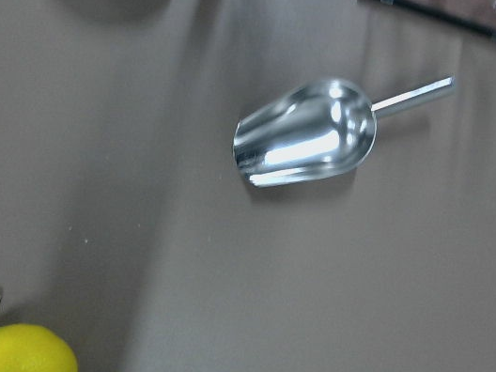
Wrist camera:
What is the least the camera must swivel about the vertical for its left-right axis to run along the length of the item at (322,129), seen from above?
27 deg

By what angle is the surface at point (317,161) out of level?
10 deg

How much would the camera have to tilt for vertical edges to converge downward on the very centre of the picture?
7 deg

